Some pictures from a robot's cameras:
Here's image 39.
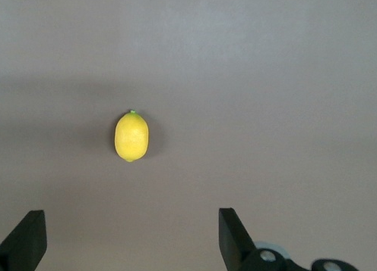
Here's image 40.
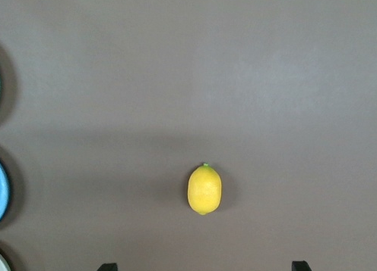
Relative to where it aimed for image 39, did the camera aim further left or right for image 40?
Left.
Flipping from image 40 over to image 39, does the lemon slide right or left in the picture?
Left.
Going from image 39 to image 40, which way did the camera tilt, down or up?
Up.
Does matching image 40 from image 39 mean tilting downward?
No.
